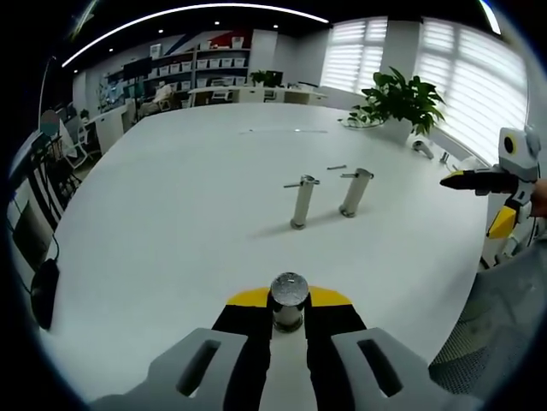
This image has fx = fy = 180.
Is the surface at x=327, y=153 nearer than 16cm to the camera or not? no
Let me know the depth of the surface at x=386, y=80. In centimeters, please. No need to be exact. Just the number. 57
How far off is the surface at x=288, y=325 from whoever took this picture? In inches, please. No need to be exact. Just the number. 4
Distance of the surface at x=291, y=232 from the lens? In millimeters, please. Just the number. 205
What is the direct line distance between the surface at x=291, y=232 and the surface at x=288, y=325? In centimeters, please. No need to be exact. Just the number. 11
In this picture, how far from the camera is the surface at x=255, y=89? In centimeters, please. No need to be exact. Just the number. 238
